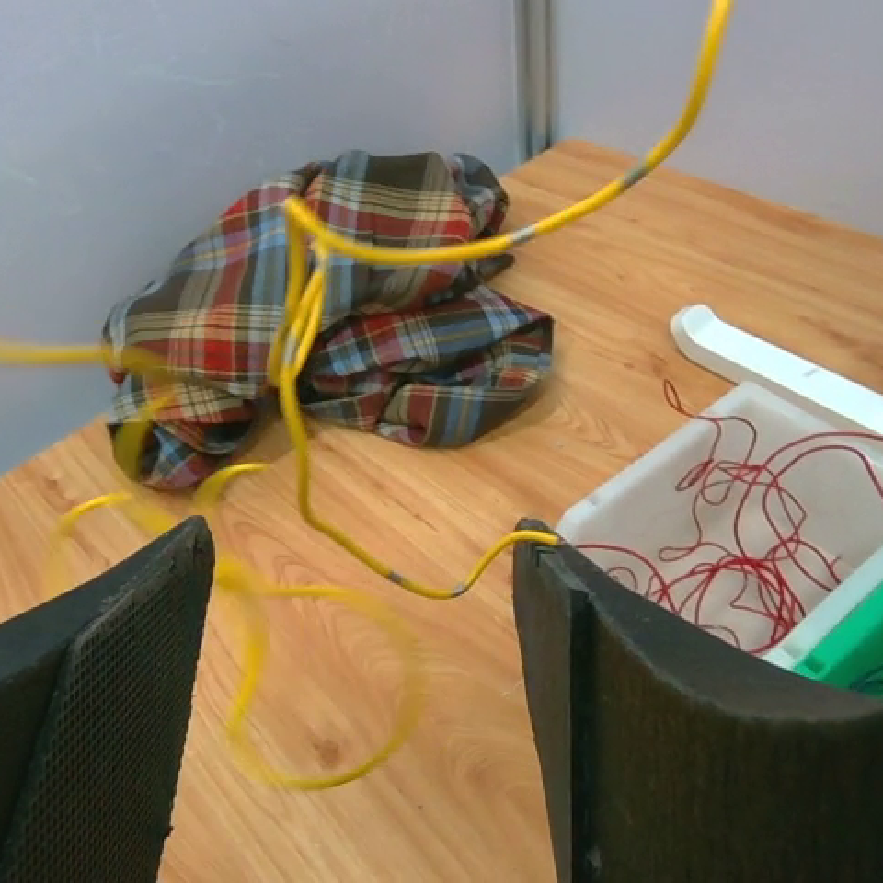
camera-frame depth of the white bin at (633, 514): 41.6 cm
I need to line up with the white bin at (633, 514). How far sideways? right 13.1 cm
